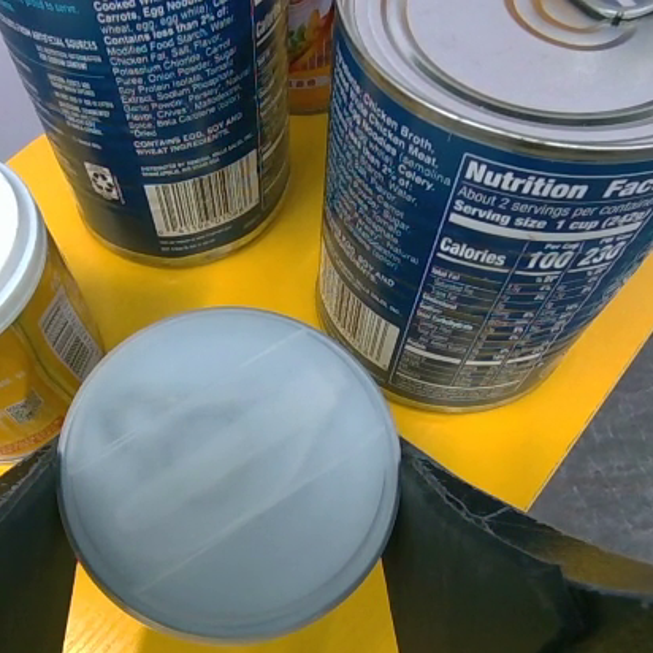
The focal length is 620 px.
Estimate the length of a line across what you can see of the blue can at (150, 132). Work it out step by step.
Actual size ≈ 7.6 cm
Edges: (46, 132), (286, 132)
Size in the image = 286 - 46 = 240 px
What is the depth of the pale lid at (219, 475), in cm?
12.2
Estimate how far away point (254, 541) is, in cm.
11.4
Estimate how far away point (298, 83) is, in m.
0.242
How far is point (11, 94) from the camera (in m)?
0.610
